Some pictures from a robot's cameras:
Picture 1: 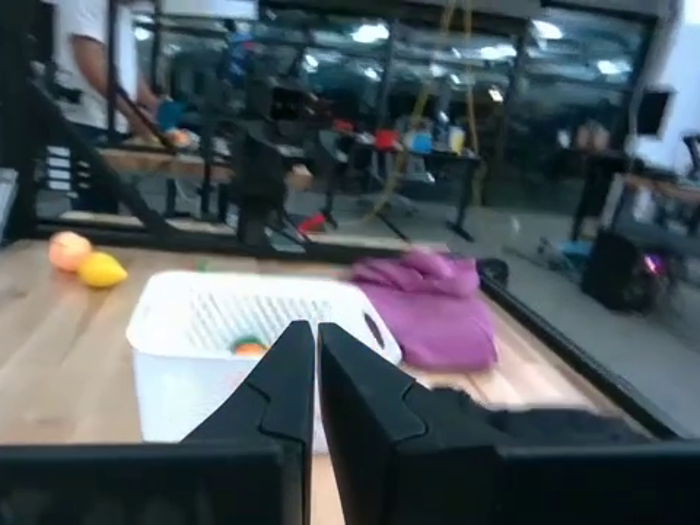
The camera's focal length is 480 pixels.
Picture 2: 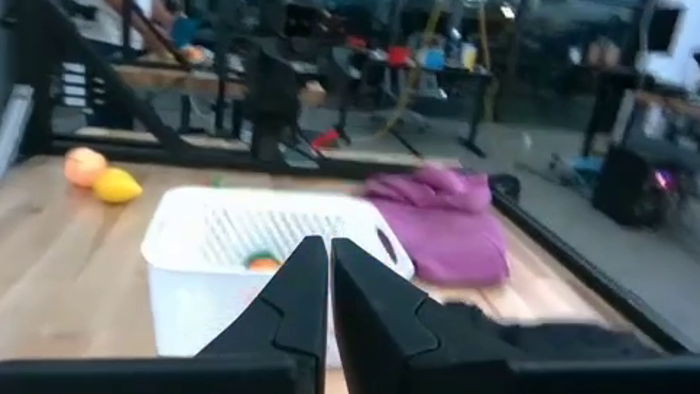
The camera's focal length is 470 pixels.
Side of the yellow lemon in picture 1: left.
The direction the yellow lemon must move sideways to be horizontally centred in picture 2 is right.
